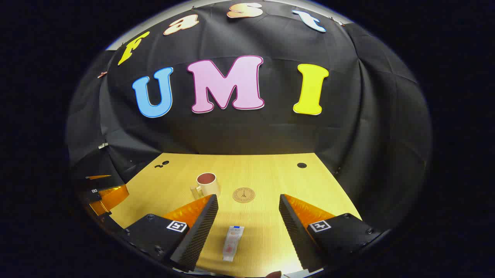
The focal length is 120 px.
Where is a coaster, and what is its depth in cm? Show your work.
Location: (243, 194)
Edges: (232, 195), (255, 195)
Span in the image = 255 - 232 = 23 px
Real span ≈ 8.6 cm
Depth = focal length * real span / span in the image = 120 * 8.6 / 23 = 44.9 cm
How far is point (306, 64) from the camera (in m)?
0.43
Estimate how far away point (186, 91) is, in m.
0.51
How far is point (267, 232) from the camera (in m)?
0.27
